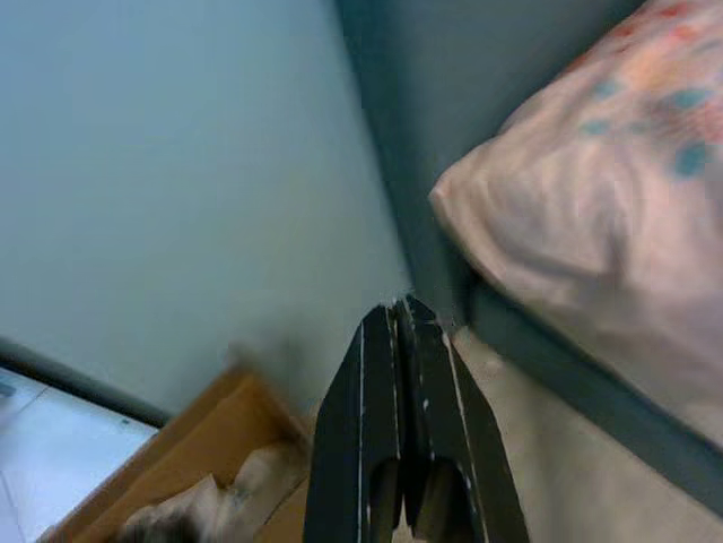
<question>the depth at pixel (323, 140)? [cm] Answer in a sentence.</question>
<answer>The photo places pixel (323, 140) at a depth of 53.0 cm.</answer>
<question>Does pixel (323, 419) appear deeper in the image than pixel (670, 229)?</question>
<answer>no</answer>
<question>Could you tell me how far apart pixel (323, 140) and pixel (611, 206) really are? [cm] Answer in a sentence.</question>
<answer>The vector from pixel (323, 140) to pixel (611, 206) has a length of 30.4 cm.</answer>
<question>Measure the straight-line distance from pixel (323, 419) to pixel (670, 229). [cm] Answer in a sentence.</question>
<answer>The 3D distance between pixel (323, 419) and pixel (670, 229) comes to 42.1 cm.</answer>
